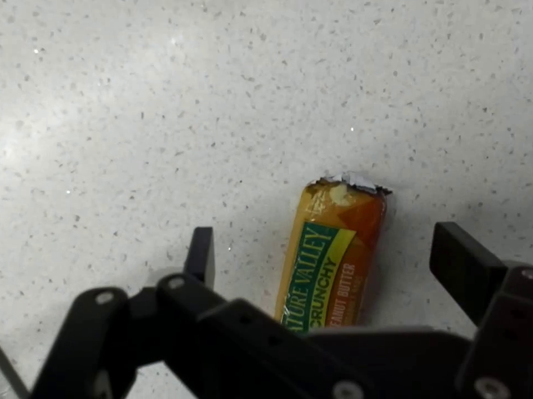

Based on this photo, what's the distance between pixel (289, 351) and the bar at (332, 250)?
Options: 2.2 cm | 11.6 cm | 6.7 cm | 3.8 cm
11.6 cm
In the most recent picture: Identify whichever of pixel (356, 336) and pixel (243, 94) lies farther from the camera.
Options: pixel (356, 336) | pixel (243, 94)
pixel (243, 94)
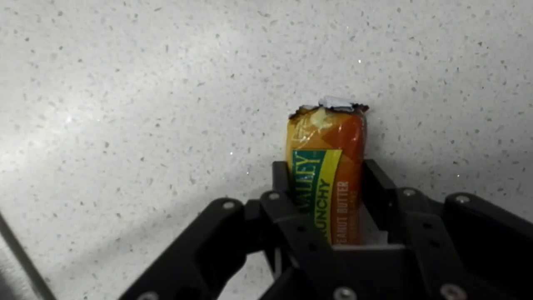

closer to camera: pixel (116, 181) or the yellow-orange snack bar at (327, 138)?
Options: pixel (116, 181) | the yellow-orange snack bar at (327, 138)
the yellow-orange snack bar at (327, 138)
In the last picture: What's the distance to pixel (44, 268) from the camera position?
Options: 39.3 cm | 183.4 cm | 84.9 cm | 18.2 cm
18.2 cm
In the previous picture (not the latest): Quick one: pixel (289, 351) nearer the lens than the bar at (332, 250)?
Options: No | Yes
Yes
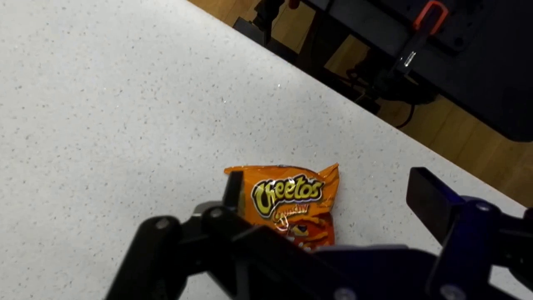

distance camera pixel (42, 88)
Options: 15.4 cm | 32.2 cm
32.2 cm
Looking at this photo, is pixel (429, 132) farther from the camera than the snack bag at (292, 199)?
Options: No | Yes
Yes
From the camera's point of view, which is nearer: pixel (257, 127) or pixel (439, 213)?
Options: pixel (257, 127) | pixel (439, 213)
pixel (439, 213)
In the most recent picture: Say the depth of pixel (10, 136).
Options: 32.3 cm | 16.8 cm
32.3 cm
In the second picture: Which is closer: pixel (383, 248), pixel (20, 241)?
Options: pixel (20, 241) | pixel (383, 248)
pixel (383, 248)
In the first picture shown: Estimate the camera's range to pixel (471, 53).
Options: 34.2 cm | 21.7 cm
21.7 cm
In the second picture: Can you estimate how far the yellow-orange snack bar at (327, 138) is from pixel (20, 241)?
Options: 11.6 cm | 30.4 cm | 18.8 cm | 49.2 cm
18.8 cm
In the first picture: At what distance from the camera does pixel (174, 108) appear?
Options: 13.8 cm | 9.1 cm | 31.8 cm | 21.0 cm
21.0 cm
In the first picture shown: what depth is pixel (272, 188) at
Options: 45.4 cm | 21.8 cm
21.8 cm
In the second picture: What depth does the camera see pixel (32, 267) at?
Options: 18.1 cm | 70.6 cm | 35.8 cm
18.1 cm
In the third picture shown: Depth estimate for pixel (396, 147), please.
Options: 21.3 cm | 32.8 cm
32.8 cm
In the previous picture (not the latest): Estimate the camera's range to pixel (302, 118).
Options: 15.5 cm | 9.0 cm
15.5 cm
